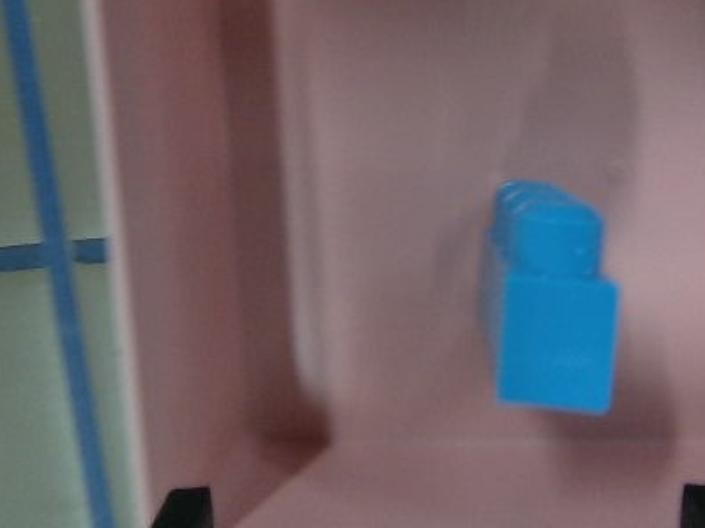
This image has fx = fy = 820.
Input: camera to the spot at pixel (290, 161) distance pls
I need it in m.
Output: 0.35 meters.
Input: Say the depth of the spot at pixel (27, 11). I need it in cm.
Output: 36 centimeters.
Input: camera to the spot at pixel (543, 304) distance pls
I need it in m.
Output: 0.24 meters.
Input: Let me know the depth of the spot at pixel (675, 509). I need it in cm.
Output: 30 centimeters.
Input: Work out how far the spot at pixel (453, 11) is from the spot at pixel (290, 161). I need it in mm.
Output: 93 millimeters.
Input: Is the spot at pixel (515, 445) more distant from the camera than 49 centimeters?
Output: No.
